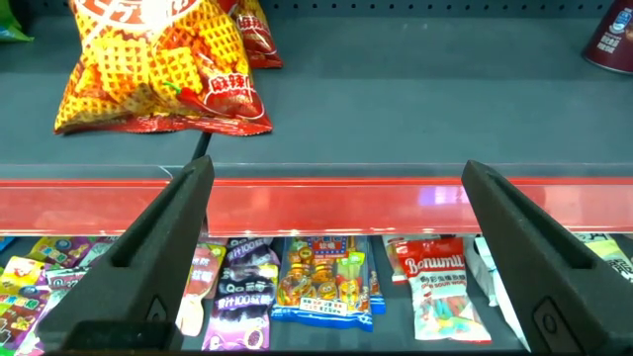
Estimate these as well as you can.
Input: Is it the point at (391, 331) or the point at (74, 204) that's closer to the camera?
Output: Looking at the point at (391, 331) and the point at (74, 204), the camera sits closer to the point at (74, 204).
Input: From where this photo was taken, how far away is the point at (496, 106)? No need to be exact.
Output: Seen from the camera, the point at (496, 106) lies at a depth of 27 cm.
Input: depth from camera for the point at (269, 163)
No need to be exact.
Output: Looking through the camera, the point at (269, 163) is about 21 cm away.
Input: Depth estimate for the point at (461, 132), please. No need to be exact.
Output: The point at (461, 132) is at a depth of 24 cm.
